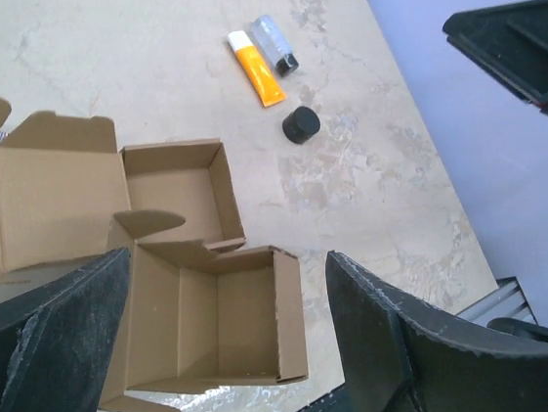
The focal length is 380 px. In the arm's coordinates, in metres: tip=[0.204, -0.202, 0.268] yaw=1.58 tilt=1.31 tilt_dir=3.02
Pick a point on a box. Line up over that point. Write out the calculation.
Box: at (213, 319)
Going straight down, the gripper lands at: (115, 327)
Offset right in the image ≈ 0.096 m
Offset up in the image ≈ 0.013 m
Image right, in the arm's axes = (cos(yaw), sin(yaw)) = (cos(1.58), sin(1.58)) = (-0.009, 1.000)
Image up, in the arm's axes = (-sin(yaw), cos(yaw)) = (-1.000, -0.009)
Move = offset right × image right + offset up × image up = 0.096 × (-0.009, 1.000) + 0.013 × (-1.000, -0.009) = (-0.014, 0.096) m
Goal = tip + move = (0.204, -0.202) + (-0.014, 0.096) = (0.190, -0.106) m
Distance to move = √((-0.014)² + 0.096²) = 0.097 m
Lined up to begin with (within 0.02 m)? 0.097 ≥ 0.02, so no
